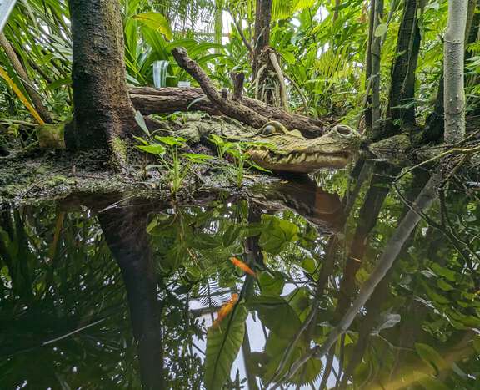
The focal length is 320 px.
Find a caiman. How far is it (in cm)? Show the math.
Position in the image: (278, 143)
Edge pixels: (177, 131), (353, 153)
Size in pixels = sqrt((353 - 177)^2 + (153 - 131)^2) = 177 px
Actual size: about 118.1 cm
Depth = focal length * actual size / size in pixels = 320 * 118.1 / 177 = 213.5 cm
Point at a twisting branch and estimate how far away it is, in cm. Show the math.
Position in the image: (214, 93)
Edge pixels: (172, 52), (259, 127)
Size in pixels = sqrt((259 - 172)^2 + (127 - 52)^2) = 115 px
Actual size: about 89.7 cm
Depth = focal length * actual size / size in pixels = 320 * 89.7 / 115 = 249.6 cm
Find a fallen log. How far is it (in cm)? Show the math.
Position in the image: (204, 103)
Edge pixels: (131, 93), (331, 125)
Size in pixels = sqrt((331 - 131)^2 + (125 - 93)^2) = 203 px
Actual size: about 166.3 cm
Depth = focal length * actual size / size in pixels = 320 * 166.3 / 203 = 262.1 cm
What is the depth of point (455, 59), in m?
1.970
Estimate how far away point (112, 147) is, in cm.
186.9
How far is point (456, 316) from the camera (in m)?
0.748
